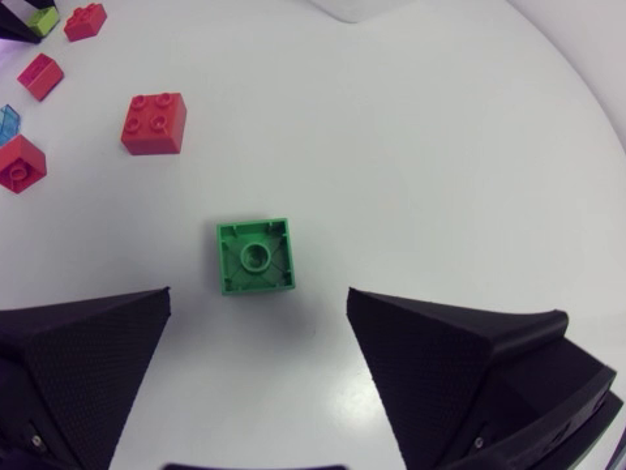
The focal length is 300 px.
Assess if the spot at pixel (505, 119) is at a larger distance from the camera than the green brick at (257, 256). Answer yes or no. yes
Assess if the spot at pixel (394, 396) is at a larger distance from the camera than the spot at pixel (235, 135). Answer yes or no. no
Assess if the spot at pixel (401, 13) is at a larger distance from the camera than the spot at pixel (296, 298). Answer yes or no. yes
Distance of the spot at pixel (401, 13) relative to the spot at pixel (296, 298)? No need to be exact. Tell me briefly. roughly 27 cm
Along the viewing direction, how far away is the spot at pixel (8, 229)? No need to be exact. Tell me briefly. Somewhere near 12 cm.
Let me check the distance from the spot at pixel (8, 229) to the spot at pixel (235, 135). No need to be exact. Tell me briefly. approx 17 cm
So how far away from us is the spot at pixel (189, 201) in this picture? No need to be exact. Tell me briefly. Close to 15 cm.
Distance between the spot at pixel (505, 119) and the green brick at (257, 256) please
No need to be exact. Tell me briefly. Approximately 24 cm.
